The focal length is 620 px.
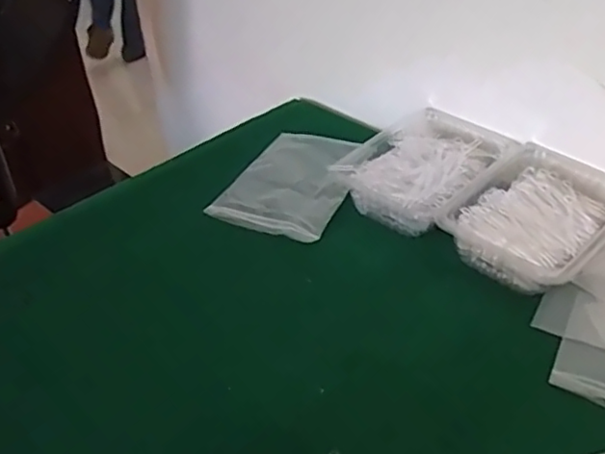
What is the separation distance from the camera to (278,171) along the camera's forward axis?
71.5 cm

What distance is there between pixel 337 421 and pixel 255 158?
1.222 ft

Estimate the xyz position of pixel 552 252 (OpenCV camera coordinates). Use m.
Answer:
(0.222, 0.023, 0.548)

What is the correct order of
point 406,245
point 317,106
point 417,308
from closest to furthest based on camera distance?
point 417,308
point 406,245
point 317,106

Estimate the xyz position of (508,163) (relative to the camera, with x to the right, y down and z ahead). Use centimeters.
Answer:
(21.1, -6.6, 63.5)

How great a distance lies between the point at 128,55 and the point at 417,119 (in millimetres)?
2059

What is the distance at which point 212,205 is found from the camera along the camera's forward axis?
2.164 feet

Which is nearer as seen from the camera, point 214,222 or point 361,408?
point 361,408

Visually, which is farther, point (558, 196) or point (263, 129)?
point (263, 129)

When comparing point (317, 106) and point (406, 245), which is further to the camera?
point (317, 106)

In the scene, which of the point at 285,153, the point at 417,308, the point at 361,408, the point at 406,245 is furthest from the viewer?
the point at 285,153

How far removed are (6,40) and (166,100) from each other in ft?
1.05

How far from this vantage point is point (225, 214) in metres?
0.65

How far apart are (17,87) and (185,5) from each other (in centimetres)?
29.6

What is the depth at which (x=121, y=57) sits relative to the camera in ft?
8.30

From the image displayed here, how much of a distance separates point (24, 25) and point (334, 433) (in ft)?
2.27

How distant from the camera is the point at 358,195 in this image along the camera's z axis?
0.65 meters

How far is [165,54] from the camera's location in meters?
1.07

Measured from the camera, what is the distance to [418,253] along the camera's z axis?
2.005ft

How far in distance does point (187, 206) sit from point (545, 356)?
0.37m

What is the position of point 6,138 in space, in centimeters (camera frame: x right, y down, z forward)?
(-91.8, -27.6, 191.5)

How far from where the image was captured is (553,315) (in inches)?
21.09

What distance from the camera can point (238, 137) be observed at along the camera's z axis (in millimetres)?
783
